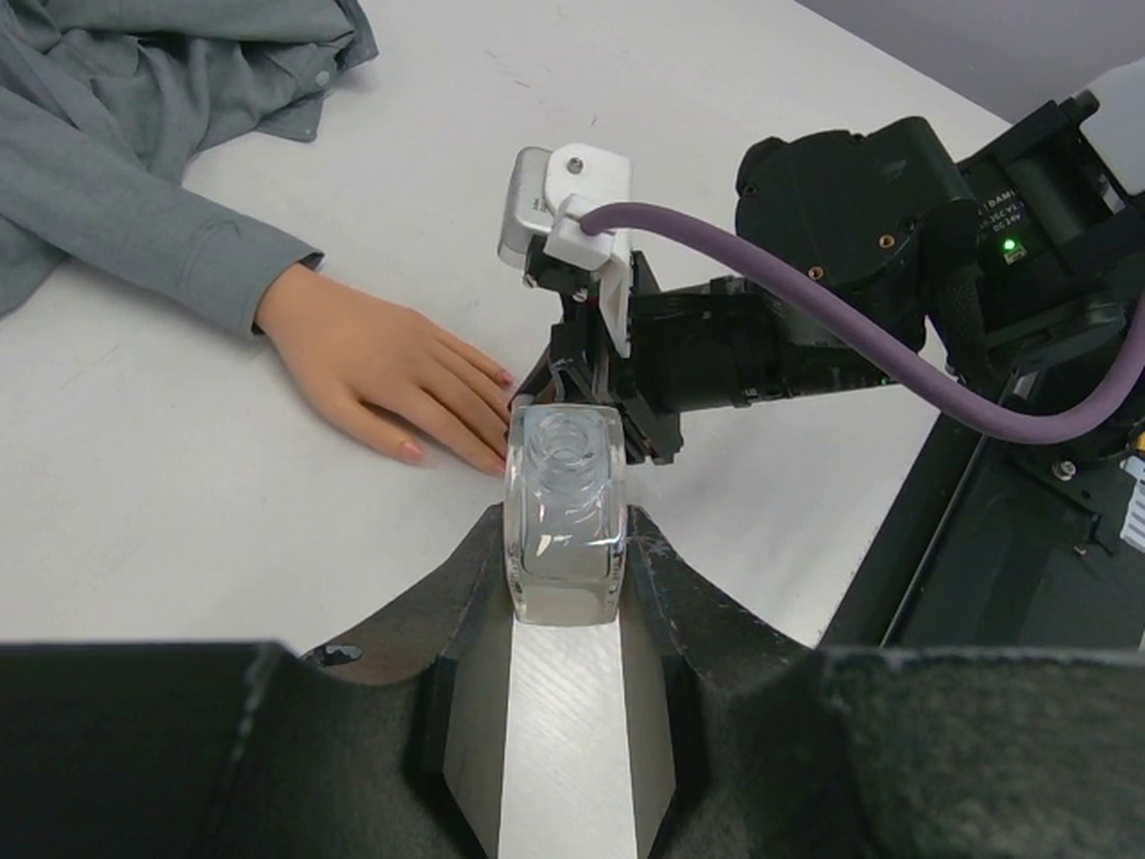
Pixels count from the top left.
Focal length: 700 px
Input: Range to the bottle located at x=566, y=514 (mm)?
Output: Somewhere near 121 mm.
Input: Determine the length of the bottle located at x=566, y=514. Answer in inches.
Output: It's about 1.7 in long.
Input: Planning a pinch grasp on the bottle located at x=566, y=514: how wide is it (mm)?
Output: The bottle located at x=566, y=514: about 21 mm.
